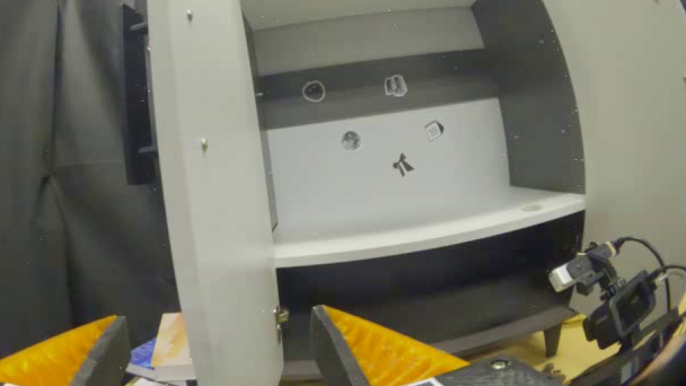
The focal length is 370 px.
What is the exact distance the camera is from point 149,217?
36.96 inches

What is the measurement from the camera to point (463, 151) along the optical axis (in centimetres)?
74.9

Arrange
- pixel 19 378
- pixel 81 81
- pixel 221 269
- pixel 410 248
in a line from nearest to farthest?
pixel 19 378
pixel 221 269
pixel 410 248
pixel 81 81

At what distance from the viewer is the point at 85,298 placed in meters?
0.899

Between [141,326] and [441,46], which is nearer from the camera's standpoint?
[441,46]

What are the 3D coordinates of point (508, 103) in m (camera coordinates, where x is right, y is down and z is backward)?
(0.369, -0.189, -0.697)

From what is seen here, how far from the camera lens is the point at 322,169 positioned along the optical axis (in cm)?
72.9

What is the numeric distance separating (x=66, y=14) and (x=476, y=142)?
1.340 metres

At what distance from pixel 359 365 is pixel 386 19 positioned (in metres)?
0.758

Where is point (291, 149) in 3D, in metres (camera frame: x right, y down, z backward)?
(-0.103, -0.099, -0.715)

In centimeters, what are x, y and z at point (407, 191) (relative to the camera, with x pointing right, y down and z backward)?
(13.8, -0.1, -75.4)

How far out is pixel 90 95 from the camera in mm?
862

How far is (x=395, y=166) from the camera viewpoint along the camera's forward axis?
74.5cm

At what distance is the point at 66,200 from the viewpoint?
865 mm

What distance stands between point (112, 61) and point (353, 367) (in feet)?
3.821

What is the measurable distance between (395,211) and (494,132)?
0.291 m

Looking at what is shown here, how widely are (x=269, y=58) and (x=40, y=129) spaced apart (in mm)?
774

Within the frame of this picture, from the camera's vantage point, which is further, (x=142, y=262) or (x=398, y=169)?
(x=142, y=262)

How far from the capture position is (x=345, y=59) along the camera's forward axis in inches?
27.56

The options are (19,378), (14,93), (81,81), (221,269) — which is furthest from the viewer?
(81,81)

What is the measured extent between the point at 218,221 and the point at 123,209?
0.882 m

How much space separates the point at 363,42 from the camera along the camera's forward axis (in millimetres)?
699

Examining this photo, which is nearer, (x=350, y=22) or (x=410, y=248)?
(x=410, y=248)
